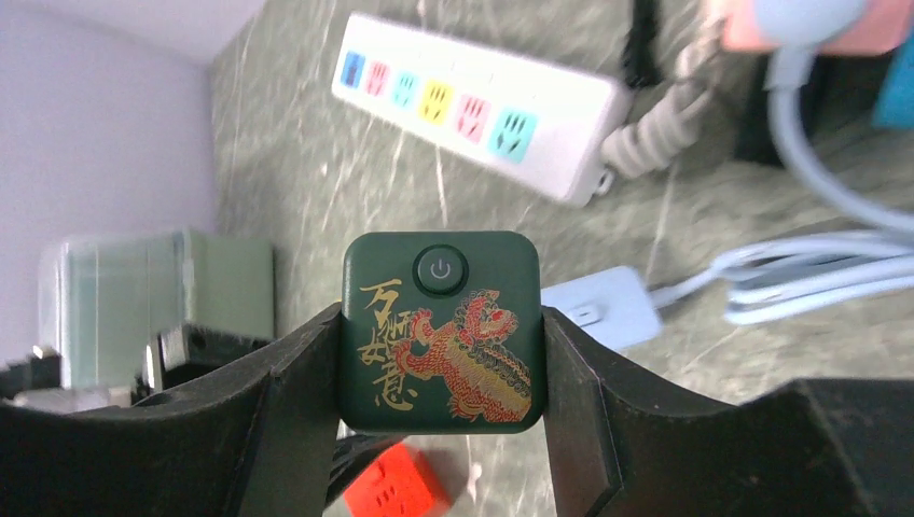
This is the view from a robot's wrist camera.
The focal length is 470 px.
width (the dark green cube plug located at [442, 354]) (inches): 2
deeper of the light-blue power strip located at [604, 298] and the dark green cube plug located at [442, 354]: light-blue power strip
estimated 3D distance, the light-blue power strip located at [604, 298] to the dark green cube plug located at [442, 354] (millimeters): 157
